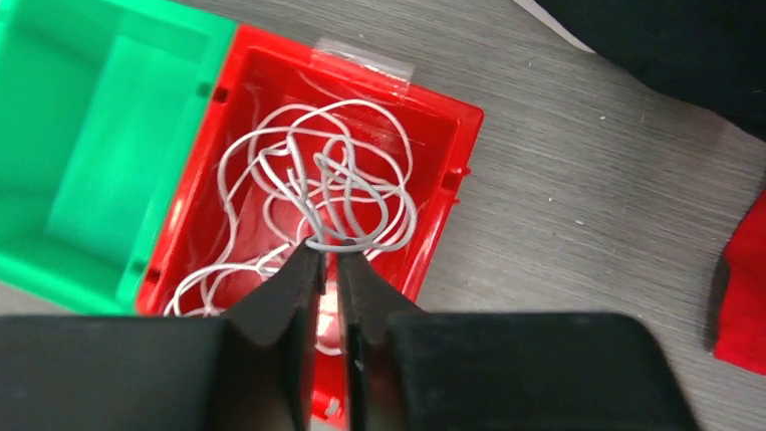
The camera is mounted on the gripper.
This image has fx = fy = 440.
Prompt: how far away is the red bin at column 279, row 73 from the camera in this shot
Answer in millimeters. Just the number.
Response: 211

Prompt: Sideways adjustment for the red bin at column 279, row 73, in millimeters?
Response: left by 24

